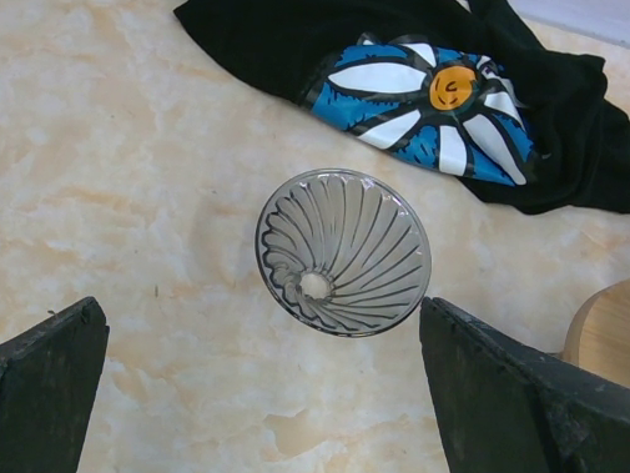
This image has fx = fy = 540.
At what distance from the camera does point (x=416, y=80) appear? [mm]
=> 462 mm
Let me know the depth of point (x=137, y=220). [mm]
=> 393 mm
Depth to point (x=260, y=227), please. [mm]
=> 322 mm
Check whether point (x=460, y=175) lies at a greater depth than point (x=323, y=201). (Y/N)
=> Y
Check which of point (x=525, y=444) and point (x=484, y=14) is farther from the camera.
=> point (x=484, y=14)
